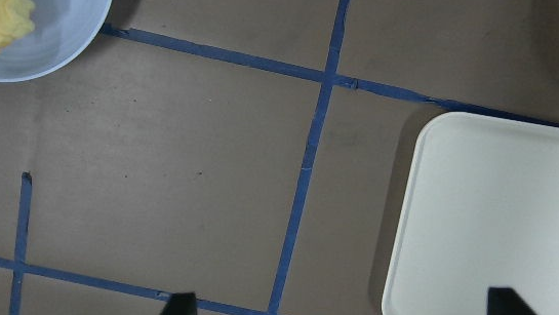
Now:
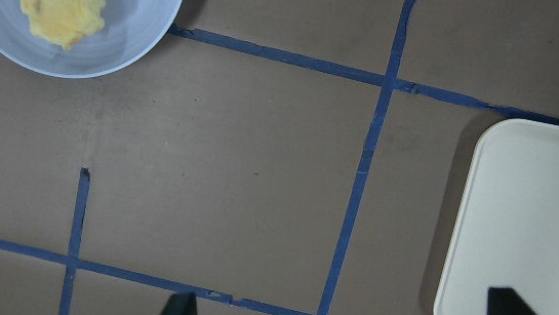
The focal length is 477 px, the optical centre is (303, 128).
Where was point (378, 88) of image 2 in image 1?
[319, 84]
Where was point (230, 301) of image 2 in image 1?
hidden
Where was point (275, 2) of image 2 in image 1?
[210, 0]
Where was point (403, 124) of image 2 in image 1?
[345, 120]
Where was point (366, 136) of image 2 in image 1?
[308, 133]
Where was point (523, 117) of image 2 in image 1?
[464, 110]
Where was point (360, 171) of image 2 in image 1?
[304, 168]
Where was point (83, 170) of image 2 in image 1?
[25, 174]
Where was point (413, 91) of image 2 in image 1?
[353, 87]
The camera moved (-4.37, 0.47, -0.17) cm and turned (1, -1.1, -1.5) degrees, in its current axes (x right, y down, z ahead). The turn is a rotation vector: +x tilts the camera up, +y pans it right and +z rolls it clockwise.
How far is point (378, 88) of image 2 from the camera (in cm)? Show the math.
Match in image 1: (319, 84)
Lens distortion: small
Without the rotation = (319, 84) rotated by (-1, 1.1, 1.5) degrees = (329, 93)
Parallax in x = 329 - 378 = -49 px
Pixels from centre = 329 - 303 = 26 px
Depth = (focal length * move right - pixels from centre * move ahead) / parallax = (477 * (-4.37) - 26 * (-0.17)) / (-49) = (-2084.49 - (-4.42)) / (-49) = -2080.07 / (-49) = 42.5 cm
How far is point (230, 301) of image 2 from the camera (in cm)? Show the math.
Match in image 1: hidden, so can't triangulate
Depth ≈ 45.9 cm
